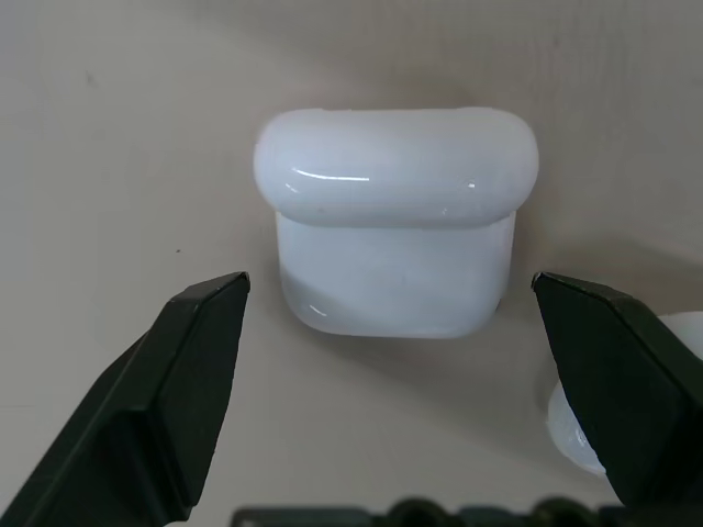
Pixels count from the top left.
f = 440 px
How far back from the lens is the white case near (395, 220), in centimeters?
7.4 cm
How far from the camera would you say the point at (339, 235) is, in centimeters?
8.6 cm
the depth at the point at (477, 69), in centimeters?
8.6 cm
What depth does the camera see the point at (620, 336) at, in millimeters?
71 mm
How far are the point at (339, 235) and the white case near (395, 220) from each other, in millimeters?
15 mm
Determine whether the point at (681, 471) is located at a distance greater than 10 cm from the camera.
no
